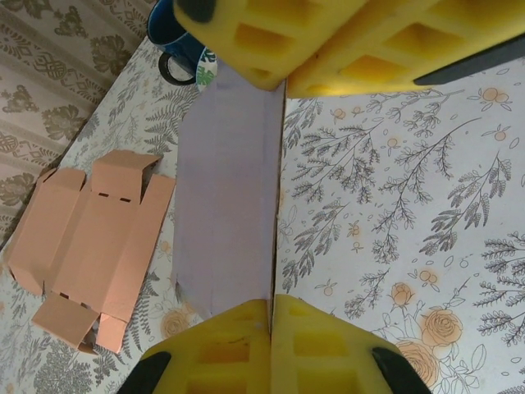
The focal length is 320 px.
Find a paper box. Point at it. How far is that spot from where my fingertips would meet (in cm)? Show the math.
Where the fingertips would meet: pixel (271, 314), depth ≈ 9.4 cm
Paper box: pixel (84, 238), depth ≈ 44.3 cm
Forward = object depth − fingertip depth = 44.3 − 9.4 = 34.9 cm
Right of the fingertips ≈ -25.4 cm
Down from the fingertips ≈ 2.3 cm
Distance = √(forward² + right² + down²) = √(34.9² + (-25.4)² + 2.3²) = 43.2 cm
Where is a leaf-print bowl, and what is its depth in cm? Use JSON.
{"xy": [207, 67], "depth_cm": 39.3}
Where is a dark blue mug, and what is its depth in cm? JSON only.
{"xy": [179, 45], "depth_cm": 37.9}
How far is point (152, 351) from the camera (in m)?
0.06
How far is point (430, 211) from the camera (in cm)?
28.9
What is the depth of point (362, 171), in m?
0.33
